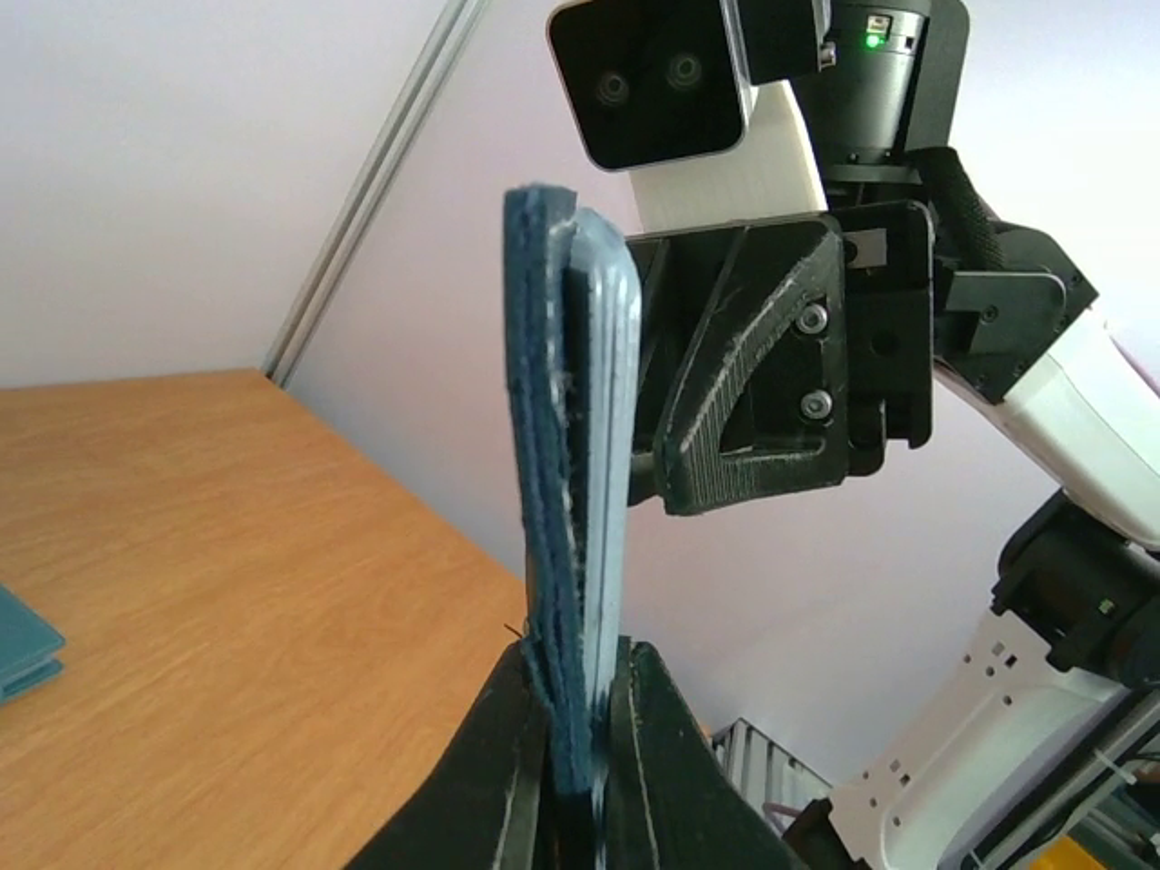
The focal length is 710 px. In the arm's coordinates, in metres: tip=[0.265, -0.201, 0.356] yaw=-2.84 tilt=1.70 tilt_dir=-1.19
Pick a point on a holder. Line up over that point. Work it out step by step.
Holder: at (562, 454)
Going straight down, the gripper lands: below the image
Gap right in the image ≈ -0.020 m
Gap up in the image ≈ -0.019 m (as if seen from straight overhead; perspective puts the point's pixel above the landing spot)
Image right, in the arm's axes = (cos(yaw), sin(yaw)) = (cos(-2.84), sin(-2.84)) = (-0.955, -0.297)
Image up, in the arm's axes = (-sin(yaw), cos(yaw)) = (0.297, -0.955)
Move = gap right × image right + gap up × image up = -0.020 × (-0.955, -0.297) + (-0.019) × (0.297, -0.955) = (0.013, 0.024) m
Target = tip + move = (0.265, -0.201) + (0.013, 0.024) = (0.278, -0.177) m
Distance to move = √(0.013² + 0.024²) = 0.027 m
Lined up already (within 0.02 m)? 0.027 ≥ 0.02, so no
